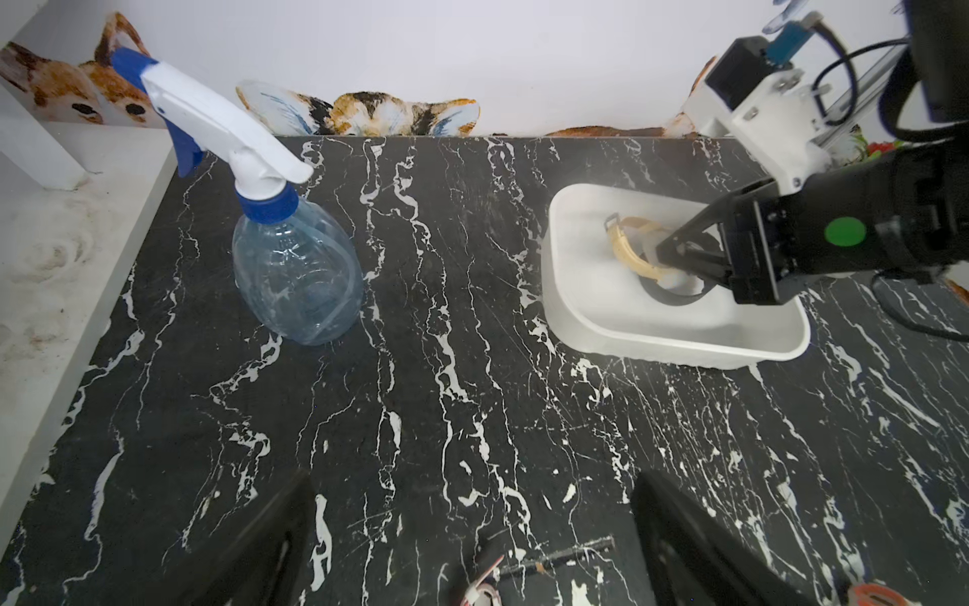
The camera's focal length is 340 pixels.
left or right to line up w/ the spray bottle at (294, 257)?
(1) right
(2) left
2

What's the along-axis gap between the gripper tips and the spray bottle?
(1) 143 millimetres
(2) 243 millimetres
1

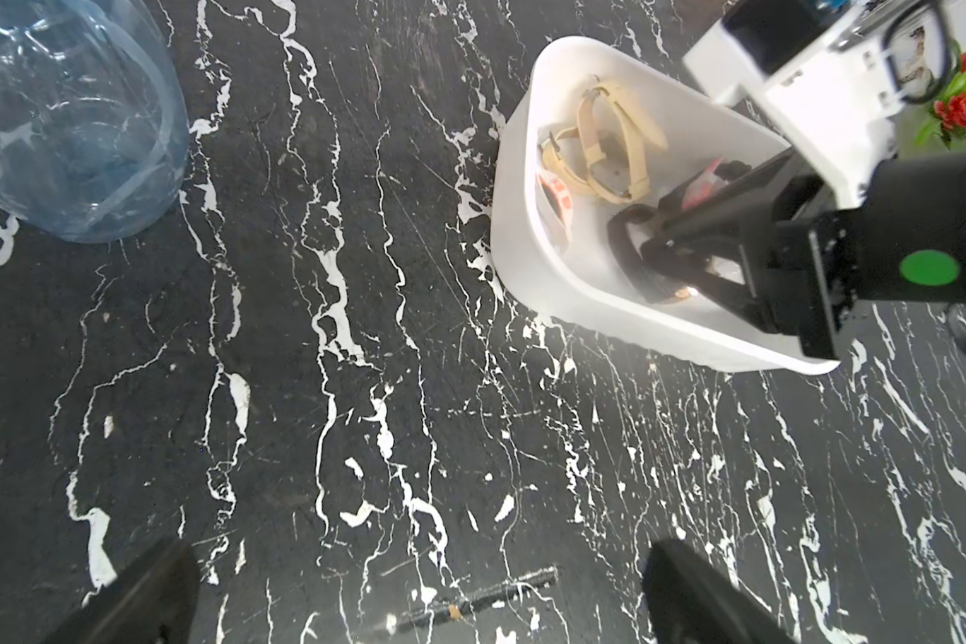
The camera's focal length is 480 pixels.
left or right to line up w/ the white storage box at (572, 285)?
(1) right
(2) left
1

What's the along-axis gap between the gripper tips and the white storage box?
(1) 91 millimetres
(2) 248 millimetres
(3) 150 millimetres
3

